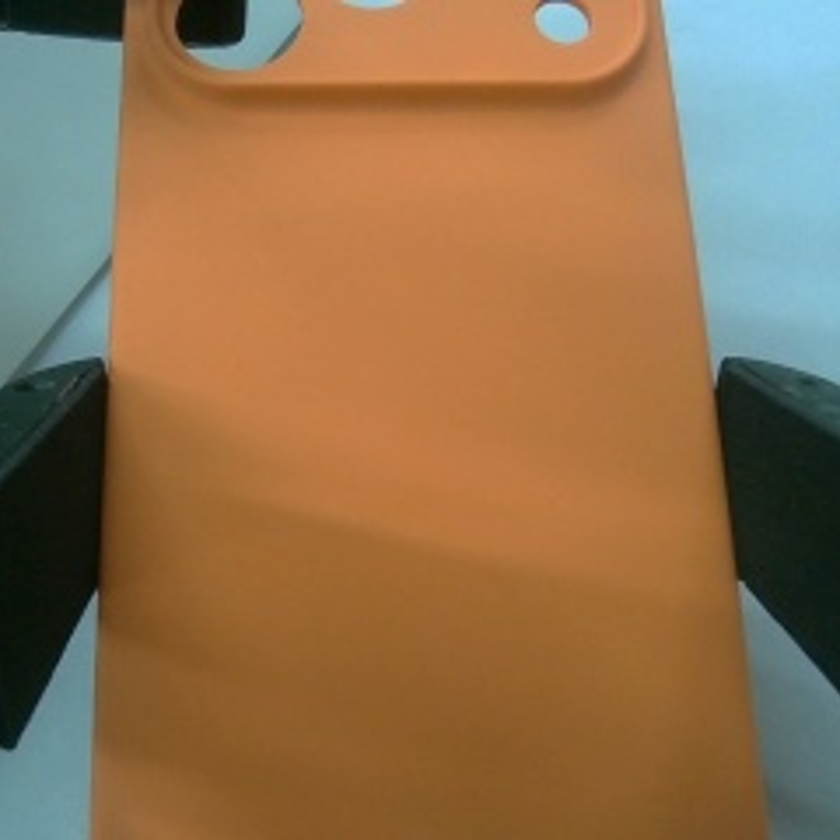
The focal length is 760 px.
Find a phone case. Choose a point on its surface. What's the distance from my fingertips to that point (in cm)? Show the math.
Where the fingertips would meet: pixel (416, 464), depth ≈ 11.2 cm
Phone case: pixel (421, 635), depth ≈ 7.9 cm
Forward = object depth - fingertip depth = 7.9 - 11.2 = -3.3 cm
Right of the fingertips ≈ -0.2 cm
Down from the fingertips ≈ 1.6 cm
Straight-line distance = sqrt(forward^2 + right^2 + down^2) = sqrt((-3.3)^2 + (-0.2)^2 + 1.6^2) = 3.7 cm
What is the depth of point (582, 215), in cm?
8.8
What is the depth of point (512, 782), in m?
0.077
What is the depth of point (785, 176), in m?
0.169
